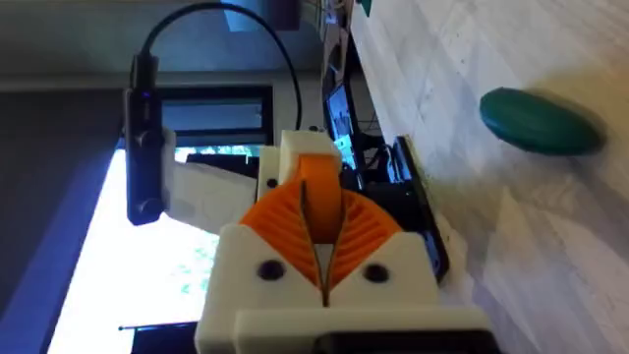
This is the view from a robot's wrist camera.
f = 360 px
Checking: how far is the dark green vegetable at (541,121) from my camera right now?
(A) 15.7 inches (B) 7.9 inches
(B) 7.9 inches

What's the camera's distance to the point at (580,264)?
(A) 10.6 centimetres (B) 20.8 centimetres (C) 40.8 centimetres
(B) 20.8 centimetres

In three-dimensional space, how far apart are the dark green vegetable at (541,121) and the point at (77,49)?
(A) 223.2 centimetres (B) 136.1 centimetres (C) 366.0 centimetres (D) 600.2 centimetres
(C) 366.0 centimetres

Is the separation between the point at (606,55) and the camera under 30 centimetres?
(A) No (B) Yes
(B) Yes

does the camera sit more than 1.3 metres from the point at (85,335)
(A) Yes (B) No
(A) Yes

